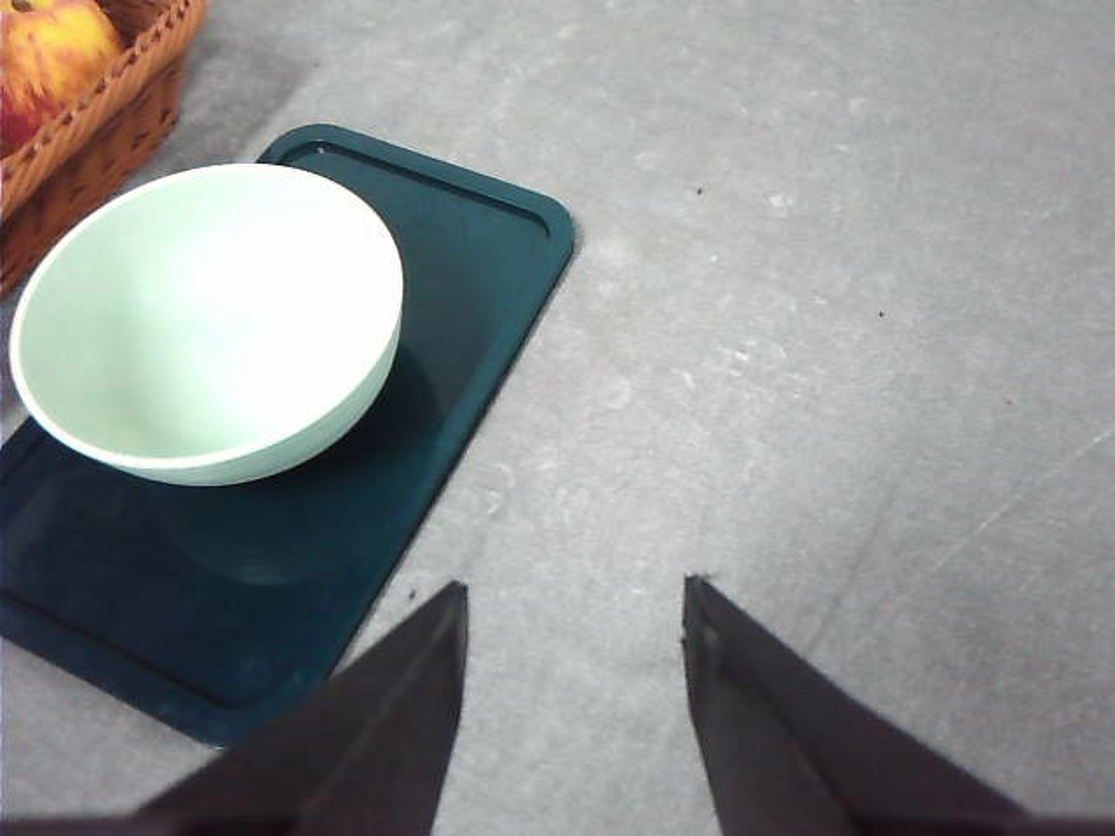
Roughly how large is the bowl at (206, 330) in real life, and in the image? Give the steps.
Physical size ≈ 12.9 cm
Edges: (13, 324), (398, 324)
Size in the image = 398 − 13 = 385 px
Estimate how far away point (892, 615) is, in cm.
29.2
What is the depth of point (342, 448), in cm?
31.9
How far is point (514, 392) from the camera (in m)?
0.34
